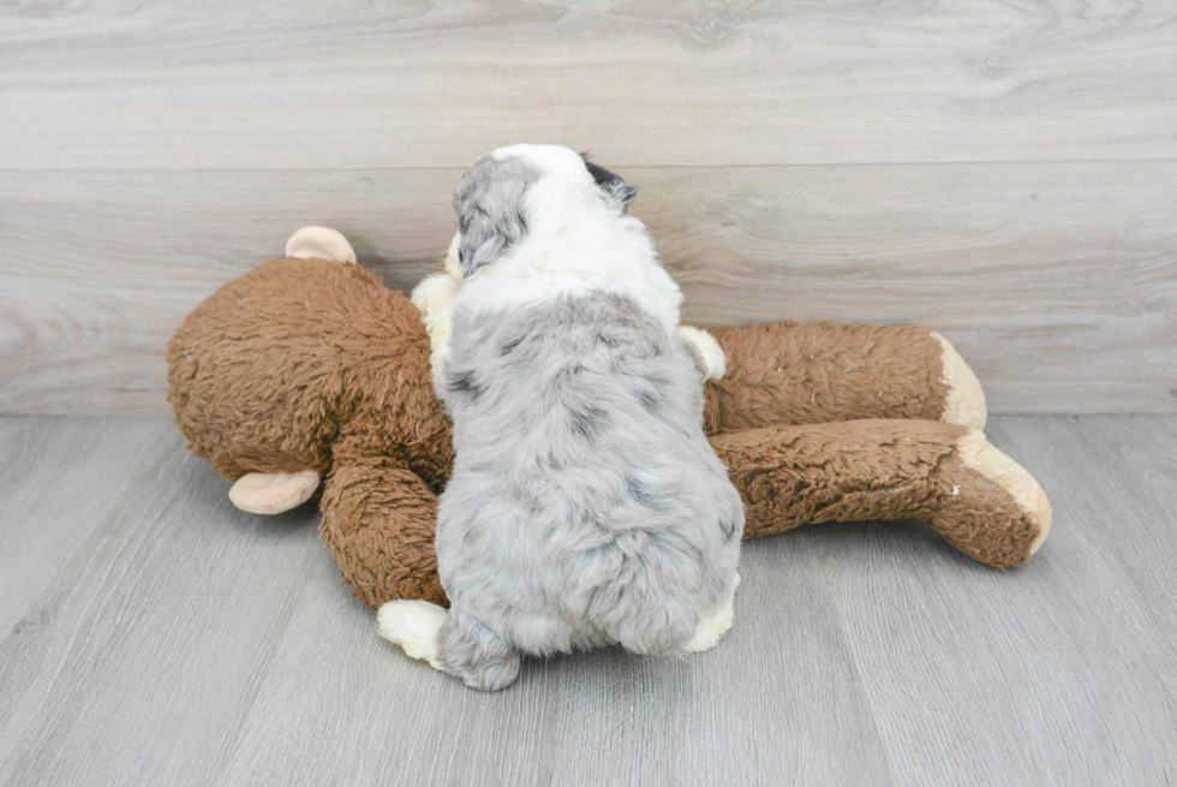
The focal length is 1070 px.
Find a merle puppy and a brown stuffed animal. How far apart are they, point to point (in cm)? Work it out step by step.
Merle puppy: at (567, 434), depth ≈ 59.6 cm
Brown stuffed animal: at (390, 431), depth ≈ 72.5 cm
Difference in the image plane ≈ 12.2 cm
Depth difference = 72.5 − 59.6 = 12.9 cm
Straight-line distance = √(difference in the image plane² + depth difference²) = √(12.2² + 12.9²) = 17.8 cm
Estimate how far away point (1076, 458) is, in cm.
83.4
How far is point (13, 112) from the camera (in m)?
0.783
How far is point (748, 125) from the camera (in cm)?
77.1
